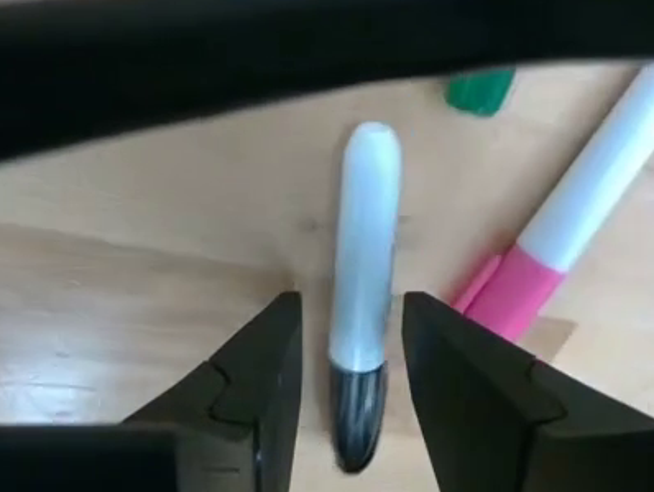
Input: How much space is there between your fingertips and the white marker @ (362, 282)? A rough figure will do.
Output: 0.01 m
